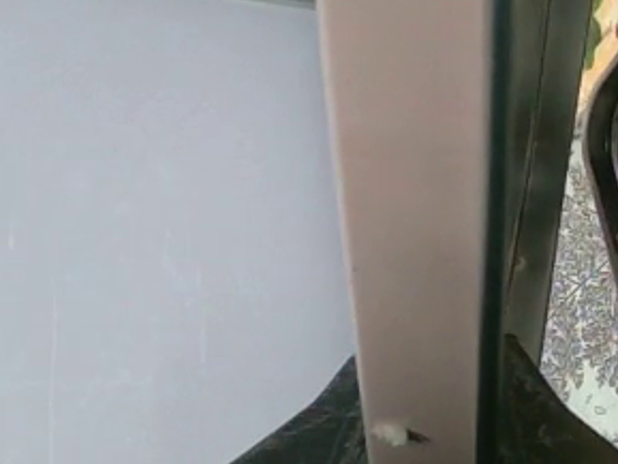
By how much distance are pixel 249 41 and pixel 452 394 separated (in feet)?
2.600

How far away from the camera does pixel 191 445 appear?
2.135ft

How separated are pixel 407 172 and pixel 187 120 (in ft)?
2.398

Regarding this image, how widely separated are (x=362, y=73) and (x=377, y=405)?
0.032 metres

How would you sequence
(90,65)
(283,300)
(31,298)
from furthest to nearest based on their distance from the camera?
(90,65) → (283,300) → (31,298)

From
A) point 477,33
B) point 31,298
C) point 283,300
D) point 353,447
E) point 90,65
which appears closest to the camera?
point 477,33

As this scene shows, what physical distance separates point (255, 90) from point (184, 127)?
0.251 feet

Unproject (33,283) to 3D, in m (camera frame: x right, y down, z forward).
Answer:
(-0.190, 0.036, 0.684)

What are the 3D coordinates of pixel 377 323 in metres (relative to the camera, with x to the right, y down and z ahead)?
(0.006, 0.008, 0.076)

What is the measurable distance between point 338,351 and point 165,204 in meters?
0.177

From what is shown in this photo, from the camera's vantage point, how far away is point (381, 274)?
7.3 centimetres

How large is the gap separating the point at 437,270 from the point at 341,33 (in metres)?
0.021

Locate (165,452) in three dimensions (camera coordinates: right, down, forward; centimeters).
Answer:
(-9.4, 14.9, 64.5)

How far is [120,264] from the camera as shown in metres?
0.708

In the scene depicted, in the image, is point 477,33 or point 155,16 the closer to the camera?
point 477,33

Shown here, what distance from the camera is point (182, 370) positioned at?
2.220 feet

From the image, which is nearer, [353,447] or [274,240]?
[353,447]

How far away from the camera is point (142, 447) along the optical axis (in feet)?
2.111

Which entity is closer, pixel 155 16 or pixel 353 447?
pixel 353 447

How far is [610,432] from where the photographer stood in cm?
35.2

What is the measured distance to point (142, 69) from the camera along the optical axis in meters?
0.802

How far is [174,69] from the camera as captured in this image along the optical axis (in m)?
0.810

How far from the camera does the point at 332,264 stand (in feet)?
2.465
